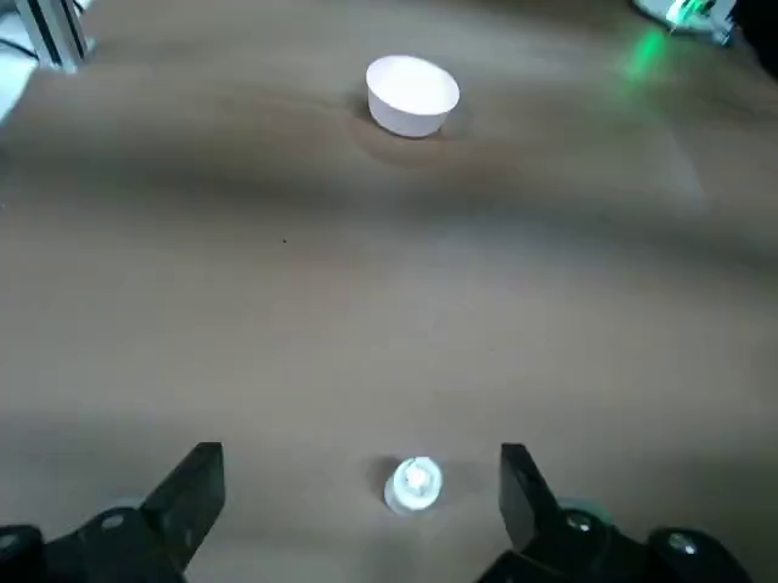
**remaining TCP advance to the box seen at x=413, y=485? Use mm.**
Close to 156 mm.

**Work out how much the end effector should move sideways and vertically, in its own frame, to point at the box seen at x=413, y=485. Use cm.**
You'd move 2.1 cm to the right and 9.8 cm down.

